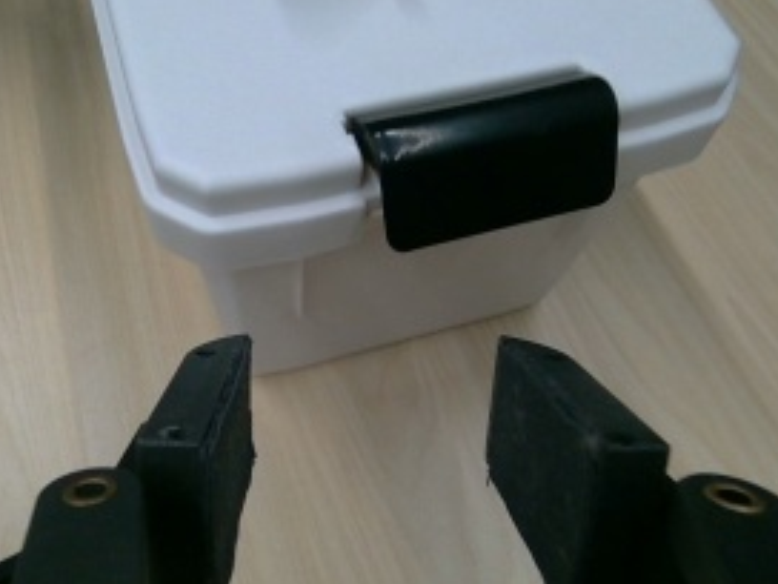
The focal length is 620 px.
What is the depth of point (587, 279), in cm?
31.4
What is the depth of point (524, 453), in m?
0.087
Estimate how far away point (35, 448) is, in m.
0.270
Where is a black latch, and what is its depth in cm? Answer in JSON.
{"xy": [490, 156], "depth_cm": 15.6}
